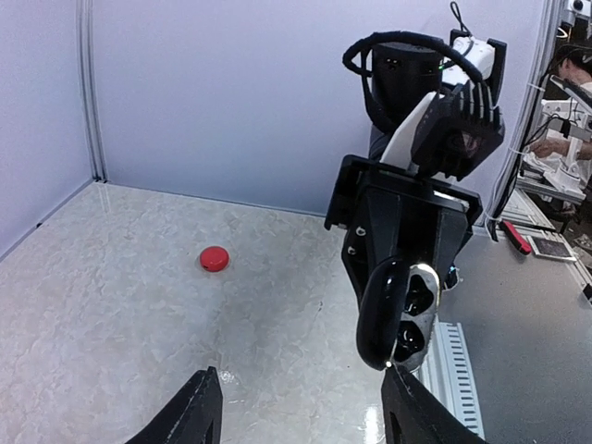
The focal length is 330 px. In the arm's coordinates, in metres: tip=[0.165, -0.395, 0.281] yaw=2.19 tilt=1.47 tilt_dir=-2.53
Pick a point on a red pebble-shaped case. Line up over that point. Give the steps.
Red pebble-shaped case: at (214, 258)
Going straight down, the gripper lands: below the image
Offset right in the image: about -0.116 m
Offset up in the image: about 0.356 m
Image right, in the arm's axes = (cos(yaw), sin(yaw)) = (cos(2.19), sin(2.19)) = (-0.580, 0.814)
Image up, in the arm's axes = (-sin(yaw), cos(yaw)) = (-0.814, -0.580)
Move = offset right * image right + offset up * image up = -0.116 * (-0.580, 0.814) + 0.356 * (-0.814, -0.580) = (-0.223, -0.301) m
Target = tip + move = (0.165, -0.395) + (-0.223, -0.301) = (-0.058, -0.696) m
Length of the move = sqrt((-0.223)^2 + (-0.301)^2) = 0.375 m
Lined up before moving (within 0.02 m)? 0.375 >= 0.02, so no
